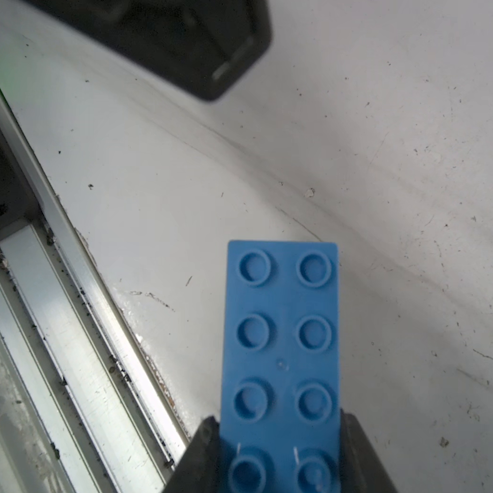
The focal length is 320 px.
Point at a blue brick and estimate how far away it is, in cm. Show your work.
Pixel: (279, 366)
Endpoints: (222, 371), (339, 373)
Apparent span = √((339 - 222)² + (373 - 371)²) = 117 px
True span ≈ 3.1 cm
Depth = focal length × true span / apparent span = 320 × 3.1 / 117 = 8.5 cm
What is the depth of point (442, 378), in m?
0.191
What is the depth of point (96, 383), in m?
0.180
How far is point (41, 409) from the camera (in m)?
0.176
